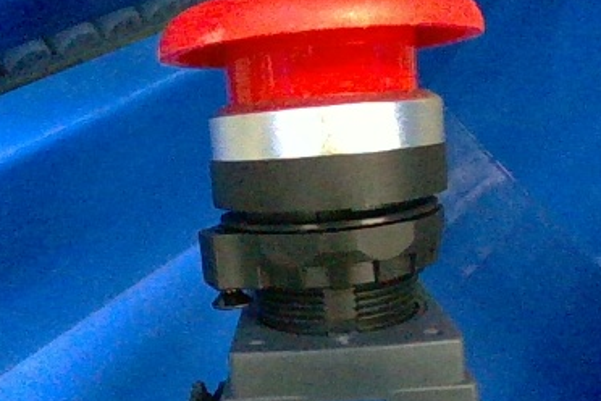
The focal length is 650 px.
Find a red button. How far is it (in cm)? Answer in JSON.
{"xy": [333, 39], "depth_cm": 7.0}
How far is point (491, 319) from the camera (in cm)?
42.6
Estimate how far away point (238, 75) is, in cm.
7.7
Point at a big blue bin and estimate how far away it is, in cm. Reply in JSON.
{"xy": [574, 285], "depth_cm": 47.2}
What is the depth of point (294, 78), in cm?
7.3
